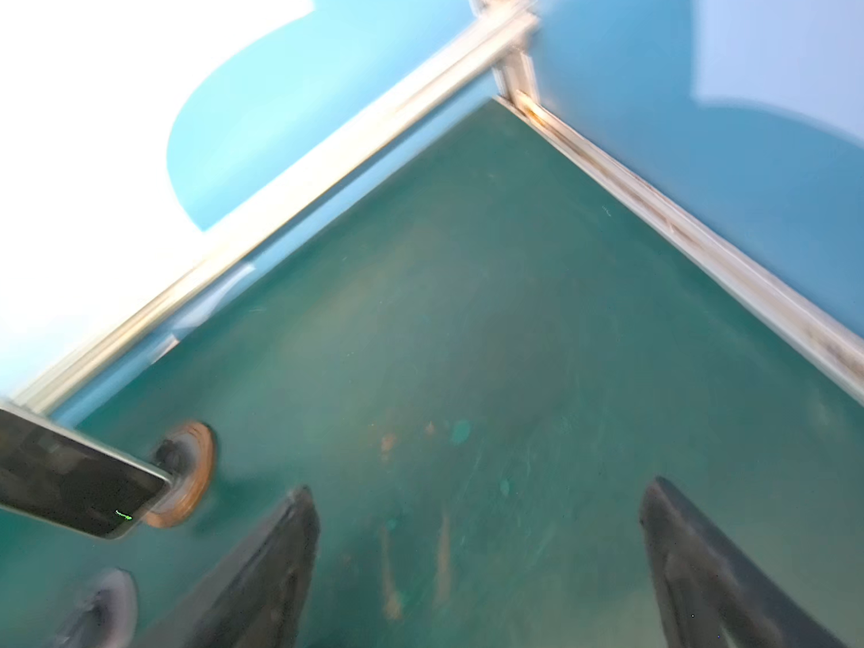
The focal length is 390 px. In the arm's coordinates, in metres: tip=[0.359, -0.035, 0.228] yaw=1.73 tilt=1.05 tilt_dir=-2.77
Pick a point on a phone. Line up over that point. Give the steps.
Phone: pixel (10, 460)
Spot straight below the gripper: (576, 519)
Error right in the image ≈ -0.395 m
Error up in the image ≈ 0.040 m
Image right, in the arm's axes = (cos(yaw), sin(yaw)) = (cos(1.73), sin(1.73)) = (-0.159, 0.987)
Image up, in the arm's axes = (-sin(yaw), cos(yaw)) = (-0.987, -0.159)
Move = error right × image right + error up × image up = -0.395 × (-0.159, 0.987) + 0.040 × (-0.987, -0.159) = (0.023, -0.396) m
New position = tip + move = (0.359, -0.035) + (0.023, -0.396) = (0.382, -0.431) m
Distance to move = √(0.023² + (-0.396)²) = 0.397 m
Lined up before the move (within 0.02 m)? 0.397 ≥ 0.02, so no
